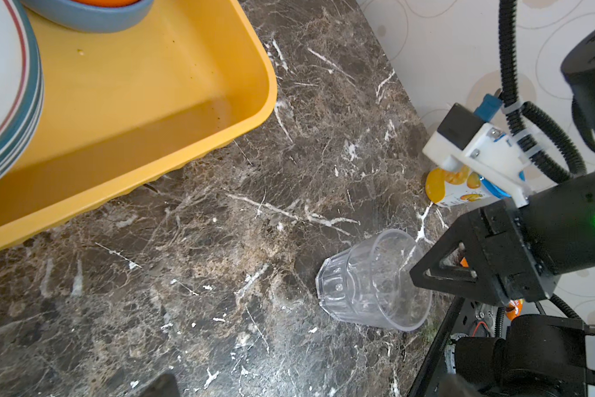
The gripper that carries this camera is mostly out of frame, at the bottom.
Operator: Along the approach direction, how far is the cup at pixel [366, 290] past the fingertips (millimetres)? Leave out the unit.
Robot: 136
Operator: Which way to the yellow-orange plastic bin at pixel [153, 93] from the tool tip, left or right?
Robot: left
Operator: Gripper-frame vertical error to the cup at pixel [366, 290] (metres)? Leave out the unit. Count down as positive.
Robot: 0.070
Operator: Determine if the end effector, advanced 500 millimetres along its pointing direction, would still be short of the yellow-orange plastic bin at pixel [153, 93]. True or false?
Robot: false
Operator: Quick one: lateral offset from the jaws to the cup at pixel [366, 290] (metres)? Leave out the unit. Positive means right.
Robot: 0.051
